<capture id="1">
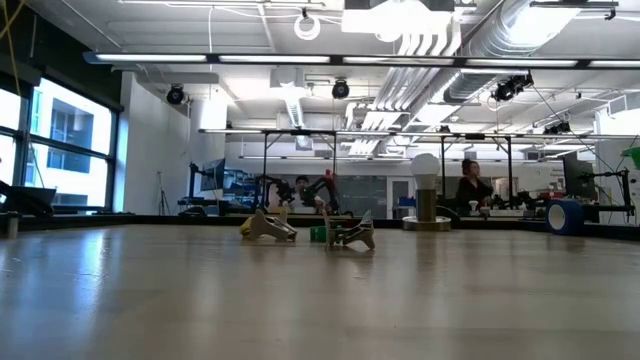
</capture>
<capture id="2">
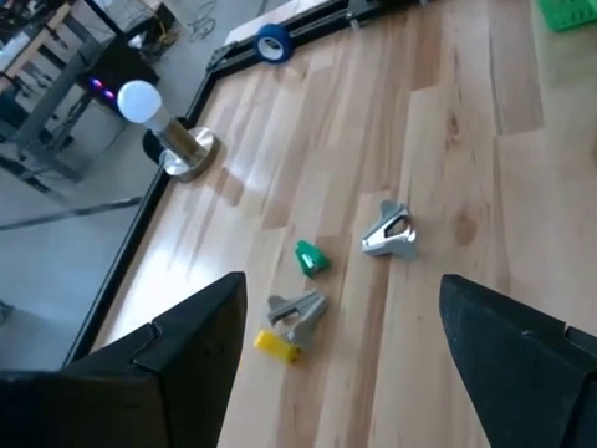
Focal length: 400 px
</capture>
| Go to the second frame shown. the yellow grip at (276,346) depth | 358 millimeters |
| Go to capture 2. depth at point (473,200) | 358 millimeters |
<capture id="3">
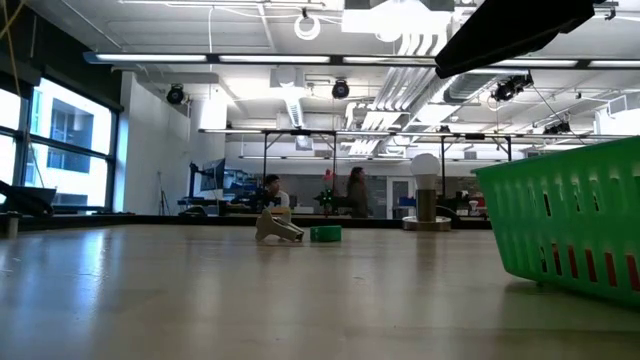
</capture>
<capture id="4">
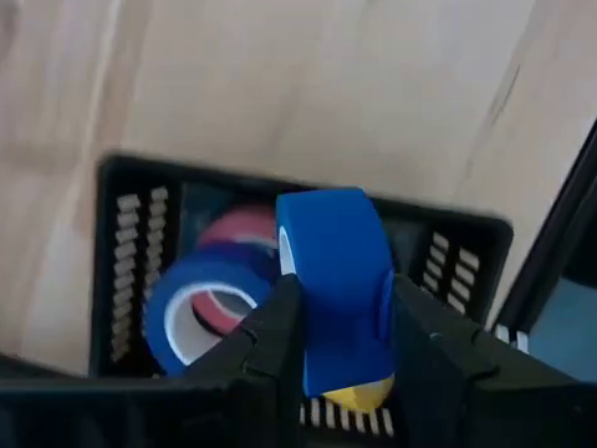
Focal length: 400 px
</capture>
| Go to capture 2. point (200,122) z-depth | 748 millimeters |
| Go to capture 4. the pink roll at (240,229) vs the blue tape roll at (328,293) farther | The pink roll |
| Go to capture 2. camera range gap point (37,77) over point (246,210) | 2899 millimeters |
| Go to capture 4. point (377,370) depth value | 101 millimeters |
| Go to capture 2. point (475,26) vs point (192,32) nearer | Point (475,26) |
